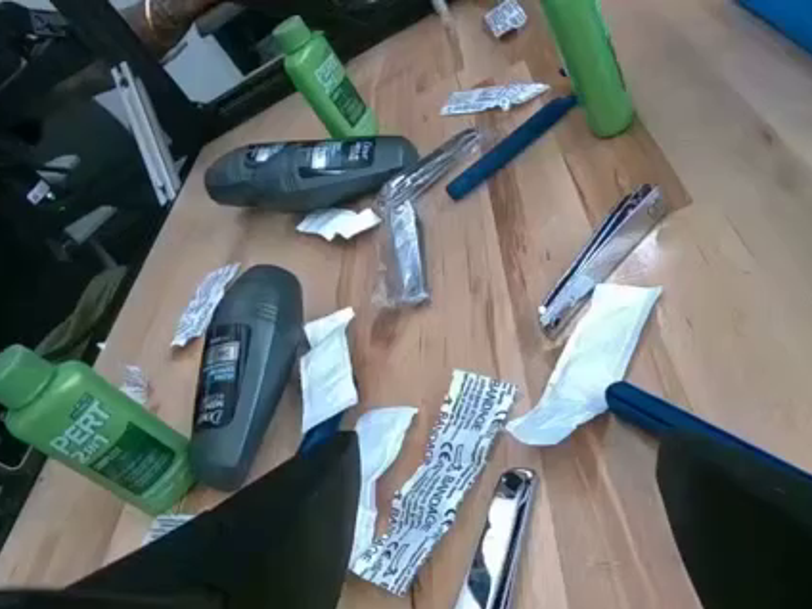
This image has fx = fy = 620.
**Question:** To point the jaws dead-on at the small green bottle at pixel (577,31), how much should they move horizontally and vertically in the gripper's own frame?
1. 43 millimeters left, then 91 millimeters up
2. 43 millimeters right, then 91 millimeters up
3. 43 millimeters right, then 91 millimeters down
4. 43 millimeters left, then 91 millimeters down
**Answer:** 2. 43 millimeters right, then 91 millimeters up

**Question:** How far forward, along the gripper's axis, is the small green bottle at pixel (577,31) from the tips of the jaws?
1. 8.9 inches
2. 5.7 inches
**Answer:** 1. 8.9 inches

